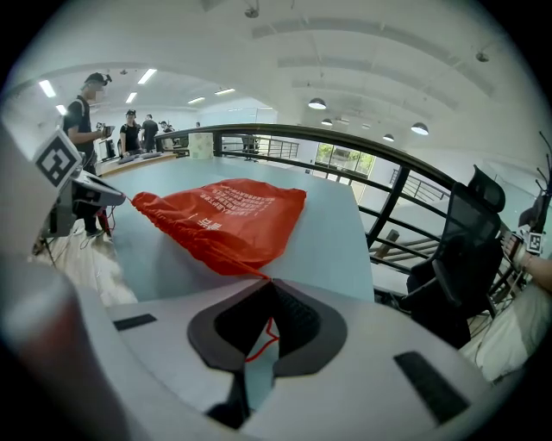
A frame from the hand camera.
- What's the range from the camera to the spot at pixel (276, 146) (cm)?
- About 502.3 cm from the camera.
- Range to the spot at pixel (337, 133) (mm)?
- About 611 mm.
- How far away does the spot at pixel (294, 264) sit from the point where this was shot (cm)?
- That's 17.8 cm.
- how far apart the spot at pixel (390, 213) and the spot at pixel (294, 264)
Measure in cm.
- Approximately 85.1 cm.
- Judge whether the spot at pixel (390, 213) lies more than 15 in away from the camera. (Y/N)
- Y
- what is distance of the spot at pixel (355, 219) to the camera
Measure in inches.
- I'd say 12.5 in.
